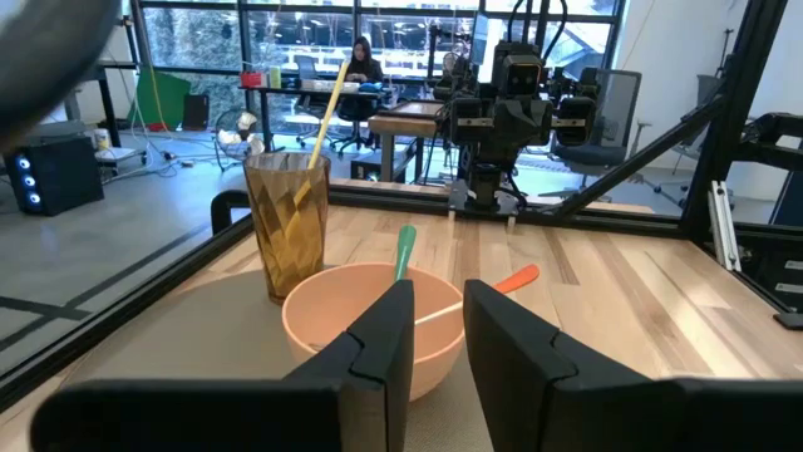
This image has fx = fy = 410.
| the green-handled utensil at pixel (405, 244) along-axis offset from the jaw tips | 27 cm |
| jaw tip to the bowl at pixel (333, 296) distance | 28 cm |
| side offset from the fingertips to the green-handled utensil at pixel (405, 244) | 1 cm left |
